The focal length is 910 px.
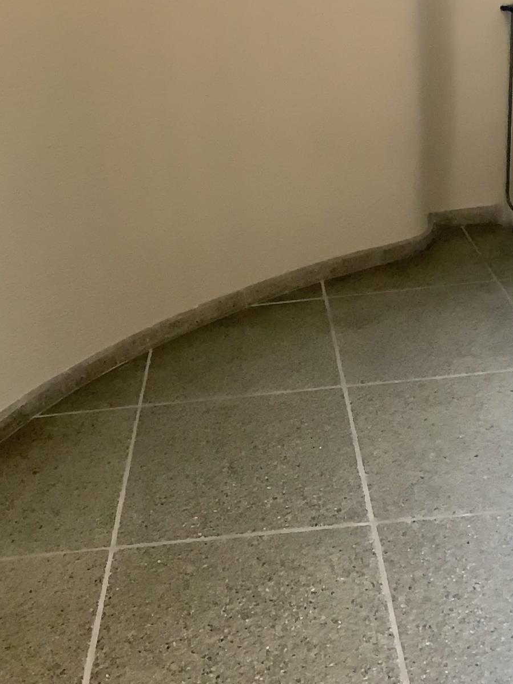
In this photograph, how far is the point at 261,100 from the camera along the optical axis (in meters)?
3.39

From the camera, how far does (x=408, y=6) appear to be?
140 inches

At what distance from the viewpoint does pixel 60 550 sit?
234 centimetres

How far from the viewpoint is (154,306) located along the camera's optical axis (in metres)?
3.36

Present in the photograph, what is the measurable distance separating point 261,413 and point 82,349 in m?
0.71

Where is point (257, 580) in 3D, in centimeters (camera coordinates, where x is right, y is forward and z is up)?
(0, 216, -57)

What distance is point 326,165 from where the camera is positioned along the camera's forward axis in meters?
3.62

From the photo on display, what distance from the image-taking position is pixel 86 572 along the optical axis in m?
2.25

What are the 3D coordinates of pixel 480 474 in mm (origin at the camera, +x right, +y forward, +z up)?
(610, 2449, -359)

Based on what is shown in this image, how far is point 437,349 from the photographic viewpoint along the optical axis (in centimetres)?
312

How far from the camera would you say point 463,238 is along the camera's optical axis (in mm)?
4092

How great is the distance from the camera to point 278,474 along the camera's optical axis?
2555 millimetres

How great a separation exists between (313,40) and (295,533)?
1935mm

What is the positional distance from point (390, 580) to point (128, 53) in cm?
189

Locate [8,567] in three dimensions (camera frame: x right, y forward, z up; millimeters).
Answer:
(-627, 2297, -573)

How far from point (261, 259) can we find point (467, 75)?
1.21 m

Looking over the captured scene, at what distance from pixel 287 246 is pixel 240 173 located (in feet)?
1.26
